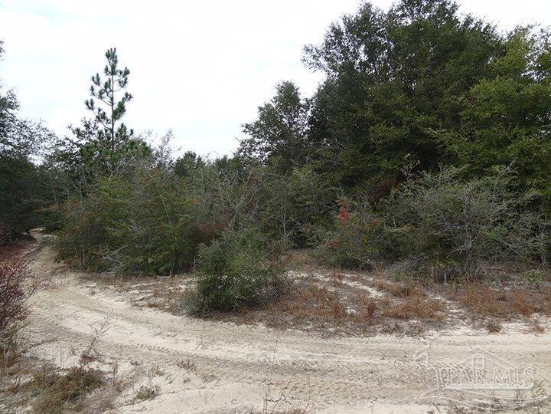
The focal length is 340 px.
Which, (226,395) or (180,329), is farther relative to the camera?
(180,329)

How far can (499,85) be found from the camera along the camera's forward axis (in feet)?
36.1

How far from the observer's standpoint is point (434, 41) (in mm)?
14258

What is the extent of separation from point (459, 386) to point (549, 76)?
10849mm

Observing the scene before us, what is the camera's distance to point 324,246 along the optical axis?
11312 mm

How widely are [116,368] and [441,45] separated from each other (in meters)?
15.7

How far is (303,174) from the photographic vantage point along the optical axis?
1565cm

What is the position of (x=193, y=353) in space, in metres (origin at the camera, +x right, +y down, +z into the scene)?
(-1.19, 2.12, 5.00)

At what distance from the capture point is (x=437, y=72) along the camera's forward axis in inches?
535

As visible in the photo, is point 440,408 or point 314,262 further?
point 314,262

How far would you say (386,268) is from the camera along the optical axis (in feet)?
31.6

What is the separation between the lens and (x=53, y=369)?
4.62 metres

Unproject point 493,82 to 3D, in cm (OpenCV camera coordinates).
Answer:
(712, -405, 1122)

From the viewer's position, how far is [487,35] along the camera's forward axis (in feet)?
49.0

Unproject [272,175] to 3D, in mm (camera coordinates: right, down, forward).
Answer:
(-170, -1528, 16969)

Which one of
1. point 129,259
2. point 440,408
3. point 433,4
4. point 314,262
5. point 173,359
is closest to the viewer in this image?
point 440,408

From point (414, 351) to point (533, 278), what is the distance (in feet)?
18.5

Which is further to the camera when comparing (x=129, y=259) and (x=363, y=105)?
(x=363, y=105)

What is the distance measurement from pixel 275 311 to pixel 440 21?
15.1m

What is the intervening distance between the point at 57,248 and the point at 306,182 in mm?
9971

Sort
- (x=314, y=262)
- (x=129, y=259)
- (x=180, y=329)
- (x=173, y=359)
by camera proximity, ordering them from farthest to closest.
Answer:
(x=314, y=262) → (x=129, y=259) → (x=180, y=329) → (x=173, y=359)

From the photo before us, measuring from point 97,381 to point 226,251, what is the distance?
2.96m

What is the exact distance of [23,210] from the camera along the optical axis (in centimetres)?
1756
